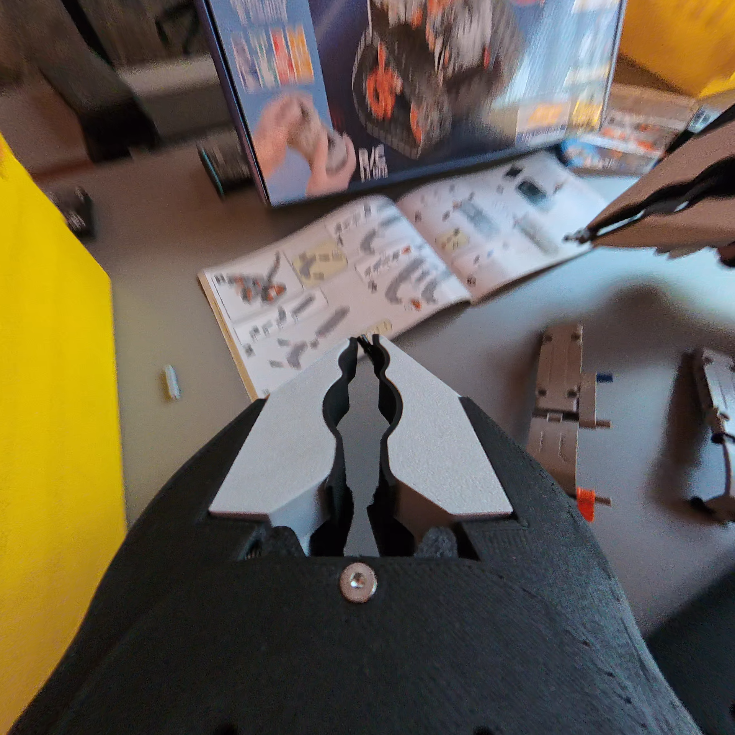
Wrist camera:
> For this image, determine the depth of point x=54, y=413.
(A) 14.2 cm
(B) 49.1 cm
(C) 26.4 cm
A
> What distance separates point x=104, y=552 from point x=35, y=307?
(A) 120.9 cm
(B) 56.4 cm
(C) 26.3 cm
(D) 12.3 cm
D
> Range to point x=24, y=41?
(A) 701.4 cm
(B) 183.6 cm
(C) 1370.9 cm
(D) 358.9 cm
B
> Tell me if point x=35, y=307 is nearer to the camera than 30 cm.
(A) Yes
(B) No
A
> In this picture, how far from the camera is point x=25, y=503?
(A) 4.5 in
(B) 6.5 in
A
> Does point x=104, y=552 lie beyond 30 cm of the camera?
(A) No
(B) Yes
A
